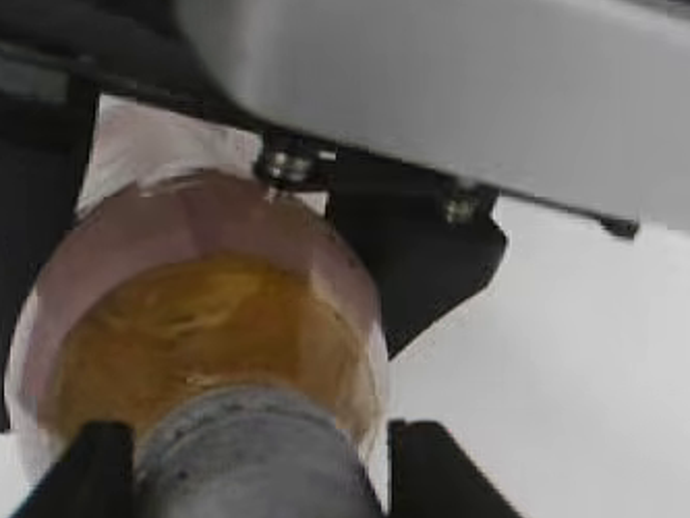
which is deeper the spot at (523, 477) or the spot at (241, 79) spot at (523, 477)
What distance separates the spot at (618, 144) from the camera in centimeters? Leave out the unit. 10.3
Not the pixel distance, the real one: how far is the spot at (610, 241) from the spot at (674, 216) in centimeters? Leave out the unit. 26.9
